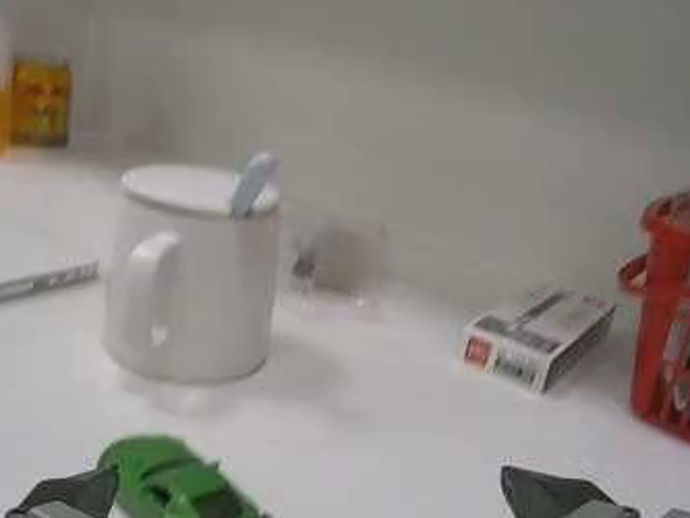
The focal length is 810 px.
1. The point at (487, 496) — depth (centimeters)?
37.3 cm from the camera.
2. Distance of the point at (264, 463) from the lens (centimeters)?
Looks like 36.3 cm.
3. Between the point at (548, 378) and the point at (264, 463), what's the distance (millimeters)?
Somewhere around 202 mm.
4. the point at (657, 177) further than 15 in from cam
yes
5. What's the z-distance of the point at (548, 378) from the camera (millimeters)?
The point at (548, 378) sits about 490 mm away.
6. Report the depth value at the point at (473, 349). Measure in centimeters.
Approximately 50.7 cm.
